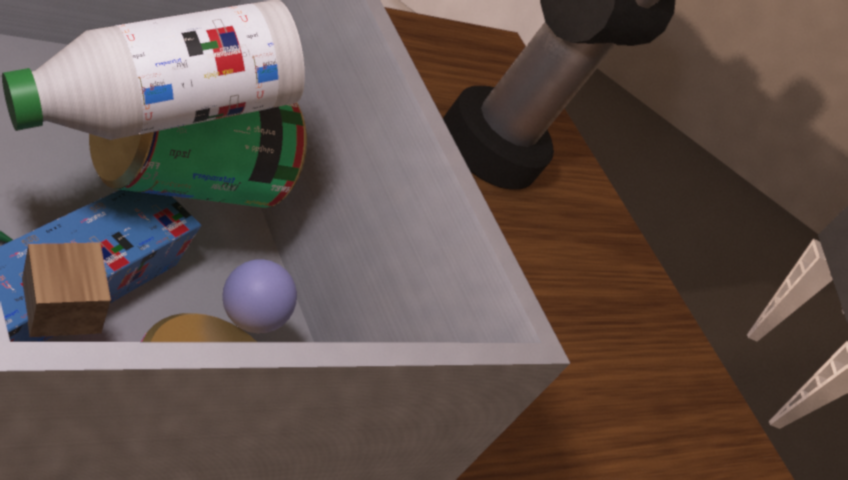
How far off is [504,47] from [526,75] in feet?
0.72

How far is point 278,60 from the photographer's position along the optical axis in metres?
0.67

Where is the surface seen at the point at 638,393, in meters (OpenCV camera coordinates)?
(0.162, 0.116, 0.954)

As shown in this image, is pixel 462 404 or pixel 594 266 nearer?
pixel 462 404

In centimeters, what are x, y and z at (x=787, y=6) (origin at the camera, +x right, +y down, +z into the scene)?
(87.4, -56.1, 303.4)

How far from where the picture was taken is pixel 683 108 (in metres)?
3.25

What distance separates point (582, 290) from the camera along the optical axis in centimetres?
100.6

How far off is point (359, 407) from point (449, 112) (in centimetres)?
49.3

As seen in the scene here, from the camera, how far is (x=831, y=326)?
118.45 inches

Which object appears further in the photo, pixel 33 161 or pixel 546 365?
pixel 33 161

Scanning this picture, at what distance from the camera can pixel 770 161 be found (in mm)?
3246

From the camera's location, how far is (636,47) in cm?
320.6

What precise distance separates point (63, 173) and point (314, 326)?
18.3 centimetres

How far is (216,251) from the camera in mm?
810

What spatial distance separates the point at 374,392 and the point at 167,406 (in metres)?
0.10

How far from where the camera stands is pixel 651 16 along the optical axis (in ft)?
3.14

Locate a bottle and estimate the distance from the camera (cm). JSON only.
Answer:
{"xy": [164, 73], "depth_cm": 64.2}
